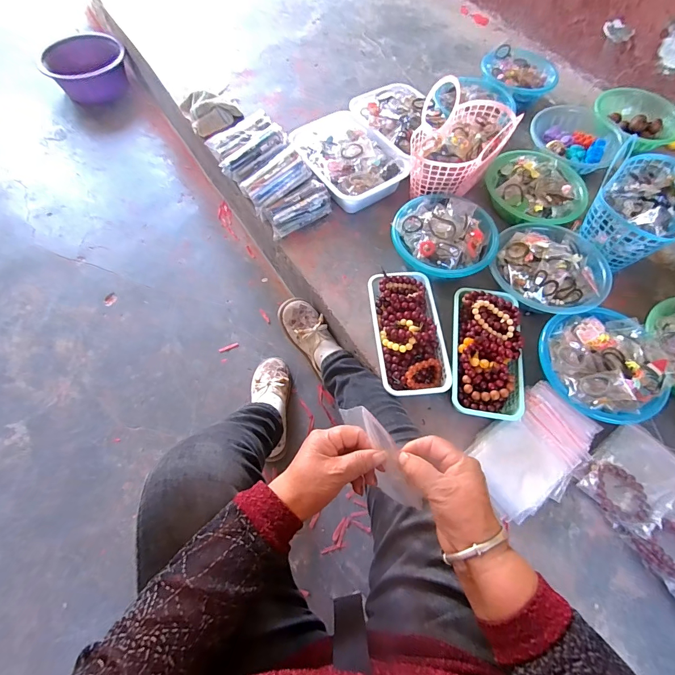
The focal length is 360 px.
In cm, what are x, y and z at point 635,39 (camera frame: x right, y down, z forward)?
(88.2, -88.0, 106.8)

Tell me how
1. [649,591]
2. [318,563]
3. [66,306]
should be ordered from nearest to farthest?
[649,591], [318,563], [66,306]

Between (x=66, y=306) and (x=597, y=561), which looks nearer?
(x=597, y=561)

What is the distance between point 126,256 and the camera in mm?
1045

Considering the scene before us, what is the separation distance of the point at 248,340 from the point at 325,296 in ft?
0.90

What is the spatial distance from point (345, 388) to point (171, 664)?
49.2 centimetres

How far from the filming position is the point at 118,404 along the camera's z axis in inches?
33.92

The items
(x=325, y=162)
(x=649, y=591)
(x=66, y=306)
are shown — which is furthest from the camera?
(x=66, y=306)

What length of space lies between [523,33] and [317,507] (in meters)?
1.74

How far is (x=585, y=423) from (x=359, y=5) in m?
1.64

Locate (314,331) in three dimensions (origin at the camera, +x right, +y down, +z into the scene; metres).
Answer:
(-0.052, -0.012, 0.811)

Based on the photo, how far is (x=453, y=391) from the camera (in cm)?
65.3

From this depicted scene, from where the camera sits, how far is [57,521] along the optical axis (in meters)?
0.77

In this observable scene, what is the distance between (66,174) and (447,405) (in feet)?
4.41

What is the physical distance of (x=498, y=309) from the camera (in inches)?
26.82

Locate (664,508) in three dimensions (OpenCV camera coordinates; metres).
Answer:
(0.535, 0.281, 0.572)

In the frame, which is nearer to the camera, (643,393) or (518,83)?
(643,393)

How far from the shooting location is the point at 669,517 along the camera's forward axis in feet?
1.87

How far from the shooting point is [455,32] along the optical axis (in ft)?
4.37

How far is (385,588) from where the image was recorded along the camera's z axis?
1.467ft

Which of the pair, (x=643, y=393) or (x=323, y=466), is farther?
(x=643, y=393)

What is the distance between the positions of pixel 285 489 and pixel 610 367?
0.61 meters

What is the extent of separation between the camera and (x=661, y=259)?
0.88 meters
